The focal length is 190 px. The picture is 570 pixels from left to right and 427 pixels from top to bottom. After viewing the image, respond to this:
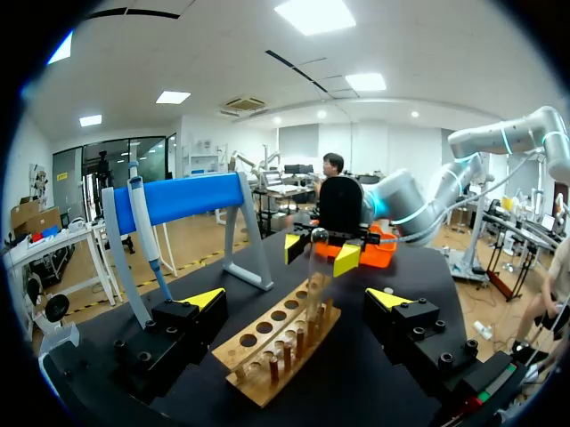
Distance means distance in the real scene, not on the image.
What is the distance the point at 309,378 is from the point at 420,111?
4.610 m

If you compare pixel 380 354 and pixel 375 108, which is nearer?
pixel 380 354

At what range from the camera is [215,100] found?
124.80 inches

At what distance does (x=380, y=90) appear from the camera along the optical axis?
101.08 inches

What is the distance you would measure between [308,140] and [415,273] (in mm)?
5768

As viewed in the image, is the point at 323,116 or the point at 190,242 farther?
the point at 323,116

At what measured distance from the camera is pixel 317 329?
0.916ft

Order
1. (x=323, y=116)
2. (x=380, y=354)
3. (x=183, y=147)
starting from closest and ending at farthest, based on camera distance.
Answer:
(x=380, y=354) < (x=183, y=147) < (x=323, y=116)

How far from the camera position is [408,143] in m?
4.028

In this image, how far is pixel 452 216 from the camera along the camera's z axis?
136.81 inches

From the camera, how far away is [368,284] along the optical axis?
1.465ft

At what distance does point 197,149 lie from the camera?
411.0 centimetres

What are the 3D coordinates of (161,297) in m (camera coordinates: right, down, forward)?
(-0.320, 0.180, 0.347)

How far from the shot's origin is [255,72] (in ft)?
7.224

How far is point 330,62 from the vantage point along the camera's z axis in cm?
190.2

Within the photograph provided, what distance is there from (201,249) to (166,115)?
12.089 ft

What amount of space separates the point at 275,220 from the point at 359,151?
346.5 cm

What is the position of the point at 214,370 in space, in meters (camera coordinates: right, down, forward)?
(-0.123, 0.227, 0.204)

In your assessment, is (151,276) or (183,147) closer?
(151,276)

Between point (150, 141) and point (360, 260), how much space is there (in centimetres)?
610.1

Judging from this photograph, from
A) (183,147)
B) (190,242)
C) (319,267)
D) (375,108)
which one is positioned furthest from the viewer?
(183,147)

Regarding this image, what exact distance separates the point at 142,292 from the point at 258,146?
5.461 meters

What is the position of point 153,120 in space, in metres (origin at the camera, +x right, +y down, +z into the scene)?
(-3.663, -2.668, 3.346)
